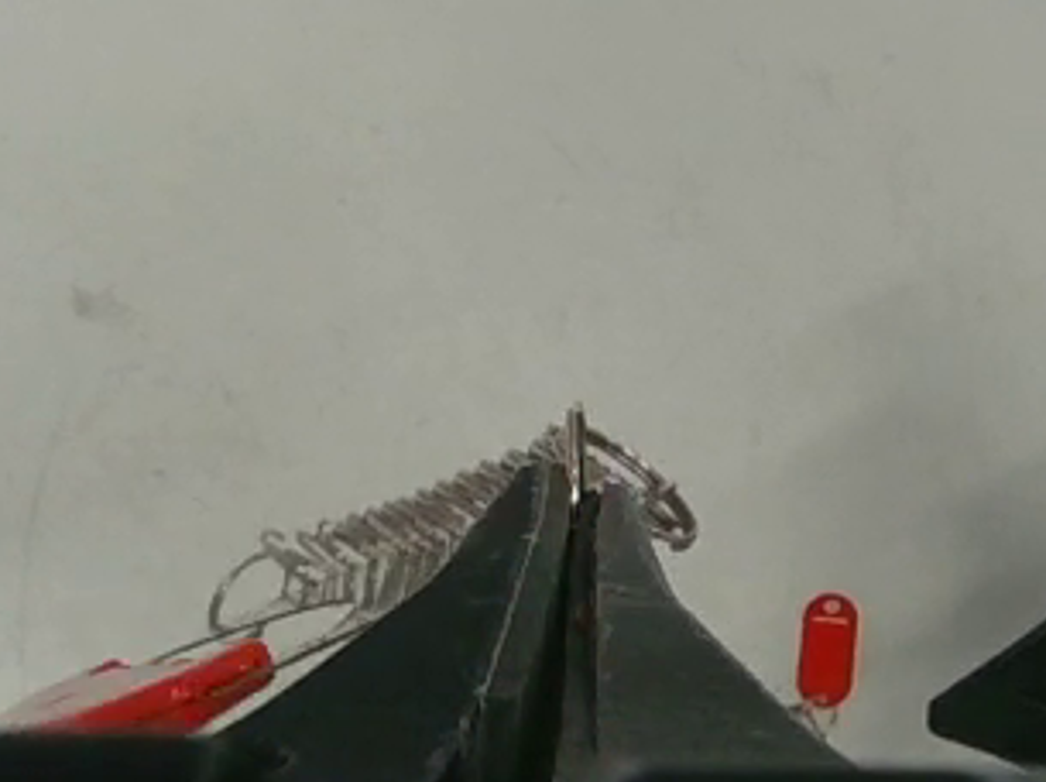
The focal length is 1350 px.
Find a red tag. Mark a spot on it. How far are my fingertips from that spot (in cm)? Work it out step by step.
Where the fingertips would meet: pixel (572, 507), depth: about 14.9 cm
Red tag: pixel (835, 619), depth: about 57.1 cm
Ahead = object depth - fingertip depth = 57.1 - 14.9 = 42.2 cm
Right of the fingertips: about 9.7 cm
Down from the fingertips: about 9.6 cm
Straight-line distance = sqrt(ahead^2 + right^2 + down^2) = sqrt(42.2^2 + 9.7^2 + 9.6^2) = 44.4 cm
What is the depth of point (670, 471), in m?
0.569
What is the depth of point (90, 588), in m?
0.449
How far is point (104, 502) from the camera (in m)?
0.462
